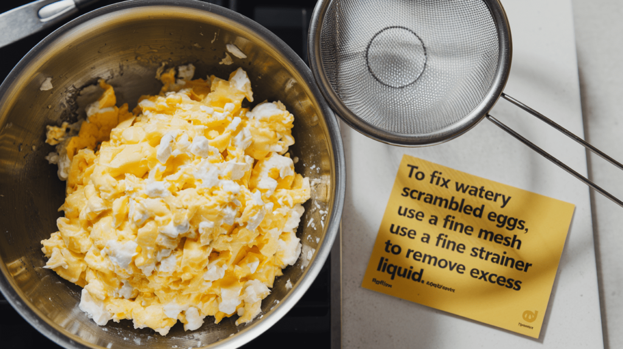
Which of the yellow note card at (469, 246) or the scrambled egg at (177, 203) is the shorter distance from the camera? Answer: scrambled egg
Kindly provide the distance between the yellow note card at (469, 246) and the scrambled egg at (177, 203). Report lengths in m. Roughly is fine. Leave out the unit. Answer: 0.19
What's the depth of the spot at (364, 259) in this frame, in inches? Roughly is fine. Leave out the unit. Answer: 11
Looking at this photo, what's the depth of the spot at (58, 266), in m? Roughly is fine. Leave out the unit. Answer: 0.25
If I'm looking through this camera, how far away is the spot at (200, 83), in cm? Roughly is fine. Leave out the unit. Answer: 28
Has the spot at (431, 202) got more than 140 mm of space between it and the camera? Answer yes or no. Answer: Yes.
